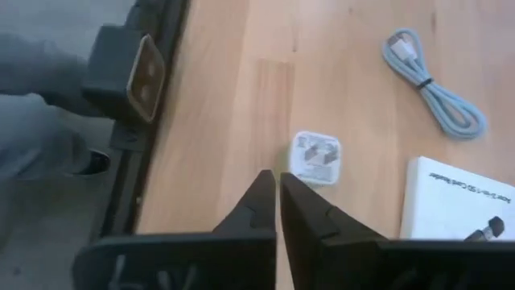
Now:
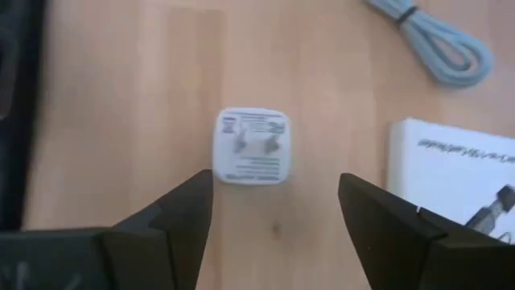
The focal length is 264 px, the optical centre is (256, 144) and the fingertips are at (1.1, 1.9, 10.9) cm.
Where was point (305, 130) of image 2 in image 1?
[349, 153]
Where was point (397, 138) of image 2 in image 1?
[413, 169]
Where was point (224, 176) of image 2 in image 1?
[297, 174]
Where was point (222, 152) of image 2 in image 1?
[296, 159]
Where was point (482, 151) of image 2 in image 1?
[477, 188]
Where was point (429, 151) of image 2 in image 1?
[437, 182]
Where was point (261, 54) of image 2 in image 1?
[317, 98]
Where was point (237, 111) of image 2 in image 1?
[308, 134]
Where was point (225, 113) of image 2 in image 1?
[300, 134]
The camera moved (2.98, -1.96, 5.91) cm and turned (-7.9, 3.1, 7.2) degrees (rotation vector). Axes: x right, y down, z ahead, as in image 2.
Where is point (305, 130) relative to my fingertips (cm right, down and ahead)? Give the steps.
In image 1: (349, 153)
Lens distortion: small, but the point shifts too little to triangulate reliably
Depth ≈ 15.3 cm
Right of the camera = (x - centre x) * depth / focal length = (305 - 256) * 15.3 / 264 = 2.8 cm
Down from the camera = (y - centre y) * depth / focal length = (130 - 144) * 15.3 / 264 = -0.8 cm
From the fingertips = (right, down, depth) - fingertips = (2.8, -0.8, 15.3) - (1.1, 1.9, 10.9) = (1.7, -2.7, 4.4) cm
Between the fingers? no
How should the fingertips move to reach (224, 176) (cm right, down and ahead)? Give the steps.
In image 1: (297, 174)
Lens distortion: small
Without the rotation = (297, 174) rotated by (7.9, -3.1, -7.2) degrees = (283, 133)
Disparity in x = 283 - 224 = 59 px
Pixels from centre = 283 - 256 = 27 px
Depth = (focal length * move right - pixels from centre * move ahead) / disparity = (264 * 2.98 - 27 * 5.91) / 59 = (786.72 - 159.57) / 59 = 627.15 / 59 = 10.6 cm
Right of the camera = (x - centre x) * depth / focal length = (224 - 256) * 10.6 / 264 = -1.3 cm
Down from the camera = (y - centre y) * depth / focal length = (176 - 144) * 10.6 / 264 = 1.3 cm
From the fingertips = (right, down, depth) - fingertips = (-1.3, 1.3, 10.6) - (1.1, 1.9, 10.9) = (-2.4, -0.6, -0.3) cm
Between the fingers? maybe
